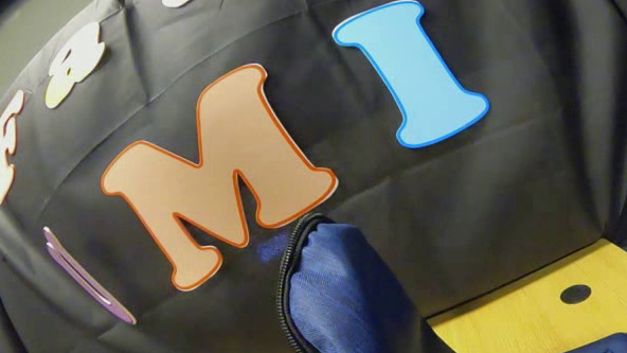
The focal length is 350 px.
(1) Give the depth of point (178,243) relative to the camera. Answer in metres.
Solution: roughly 0.58 m
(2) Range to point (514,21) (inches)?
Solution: roughly 19 in
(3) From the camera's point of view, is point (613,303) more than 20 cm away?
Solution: yes
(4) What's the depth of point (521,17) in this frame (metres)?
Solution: roughly 0.47 m
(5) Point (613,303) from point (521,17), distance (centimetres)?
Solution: roughly 58 cm
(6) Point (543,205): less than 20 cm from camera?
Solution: no
